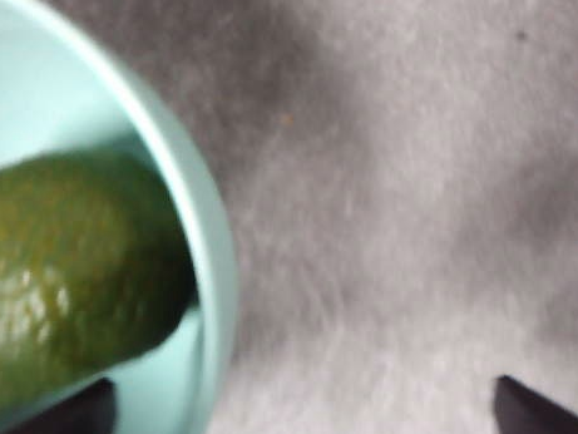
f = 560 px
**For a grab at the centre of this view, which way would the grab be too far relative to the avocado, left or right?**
Right

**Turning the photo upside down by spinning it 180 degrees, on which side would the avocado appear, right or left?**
Right

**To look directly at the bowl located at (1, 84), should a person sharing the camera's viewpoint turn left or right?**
Left

